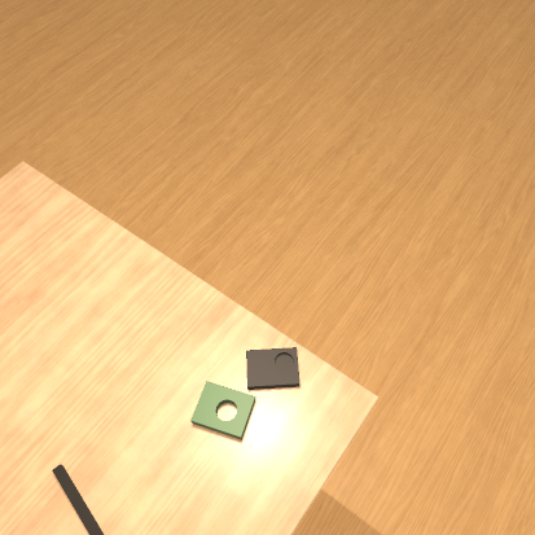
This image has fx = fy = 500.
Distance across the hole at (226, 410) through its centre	3.2 centimetres
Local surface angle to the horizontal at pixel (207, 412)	0°
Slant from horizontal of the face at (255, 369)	0°
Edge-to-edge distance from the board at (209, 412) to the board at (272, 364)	1.1 centimetres
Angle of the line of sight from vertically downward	31°
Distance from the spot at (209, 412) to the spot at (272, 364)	12.0 centimetres
